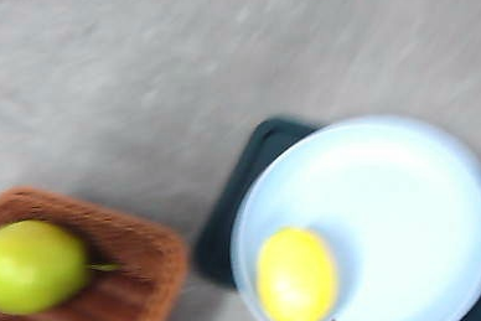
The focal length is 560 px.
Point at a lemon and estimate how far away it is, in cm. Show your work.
Location: (298, 272)
Edges: (257, 278), (336, 278)
Size in pixels = 336 - 257 = 79 px
Actual size ≈ 5.7 cm
Distance = focal length * actual size / size in pixels = 560 * 5.7 / 79 = 40.4 cm
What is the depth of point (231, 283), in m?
0.458
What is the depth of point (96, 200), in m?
0.522
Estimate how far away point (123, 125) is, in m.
0.552
